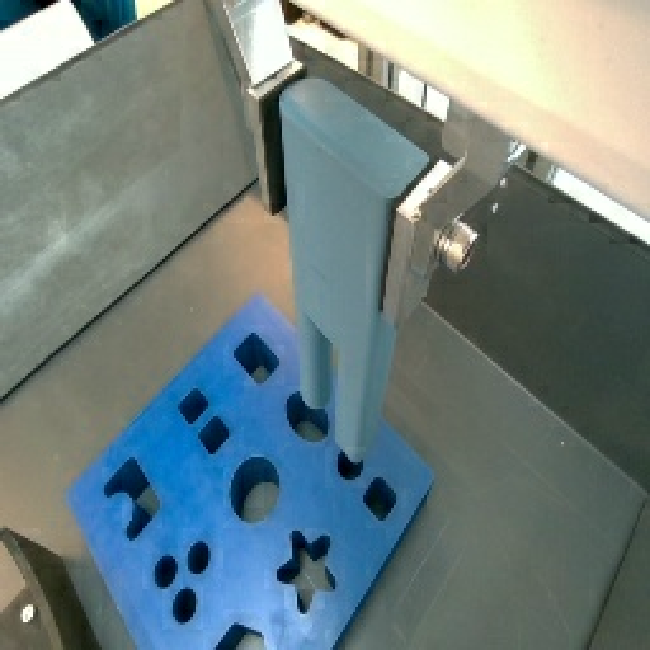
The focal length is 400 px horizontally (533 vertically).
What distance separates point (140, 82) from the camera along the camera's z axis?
1.702 feet

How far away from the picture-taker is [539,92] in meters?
0.065

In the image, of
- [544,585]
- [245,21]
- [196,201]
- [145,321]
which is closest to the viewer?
[245,21]

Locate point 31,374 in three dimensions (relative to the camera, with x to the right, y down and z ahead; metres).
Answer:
(-0.337, 0.044, 0.462)

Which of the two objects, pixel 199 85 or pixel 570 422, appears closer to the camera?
pixel 570 422

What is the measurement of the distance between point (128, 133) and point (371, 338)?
49.1 centimetres

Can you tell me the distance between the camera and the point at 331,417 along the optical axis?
14.25 inches

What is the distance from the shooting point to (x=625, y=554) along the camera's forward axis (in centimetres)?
34.1

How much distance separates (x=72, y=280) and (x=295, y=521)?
360mm

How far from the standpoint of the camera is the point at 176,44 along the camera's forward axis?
1.770 ft

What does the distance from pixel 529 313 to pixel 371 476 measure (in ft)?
0.652

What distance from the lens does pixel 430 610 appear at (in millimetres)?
333

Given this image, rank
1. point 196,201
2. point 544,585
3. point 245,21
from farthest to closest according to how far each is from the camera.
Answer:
1. point 196,201
2. point 544,585
3. point 245,21

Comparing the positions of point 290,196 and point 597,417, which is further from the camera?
point 597,417

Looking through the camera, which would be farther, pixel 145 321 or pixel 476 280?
pixel 145 321

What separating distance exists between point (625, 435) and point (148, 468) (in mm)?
435

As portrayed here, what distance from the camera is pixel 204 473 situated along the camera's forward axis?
346mm

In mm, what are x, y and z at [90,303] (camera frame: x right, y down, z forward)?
(-282, -20, 488)

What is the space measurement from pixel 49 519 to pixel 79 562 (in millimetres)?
51

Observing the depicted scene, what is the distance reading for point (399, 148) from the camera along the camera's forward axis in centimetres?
11.3

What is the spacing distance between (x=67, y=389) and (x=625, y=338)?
56.3 cm

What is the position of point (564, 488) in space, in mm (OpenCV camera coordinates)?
(234, 116, 371)

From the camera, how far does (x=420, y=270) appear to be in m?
0.114
